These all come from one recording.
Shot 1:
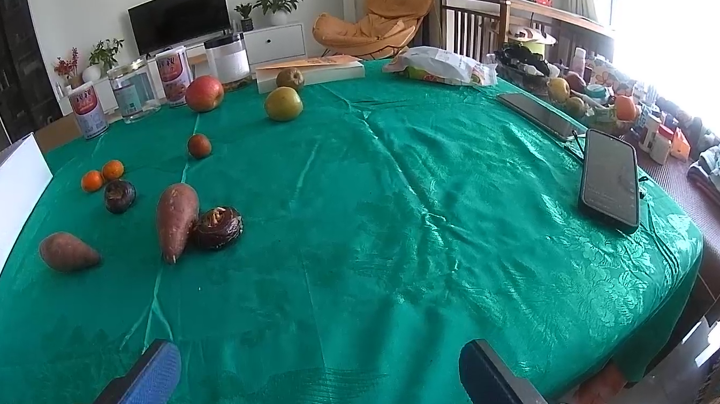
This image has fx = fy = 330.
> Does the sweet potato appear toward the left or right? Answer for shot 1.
Left
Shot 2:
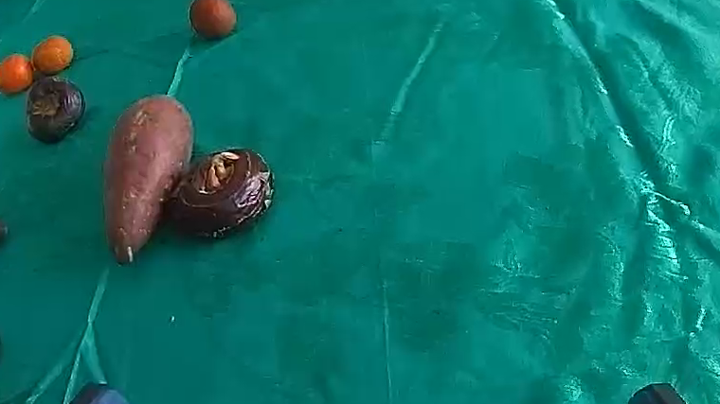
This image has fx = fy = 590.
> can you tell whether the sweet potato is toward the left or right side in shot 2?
Left
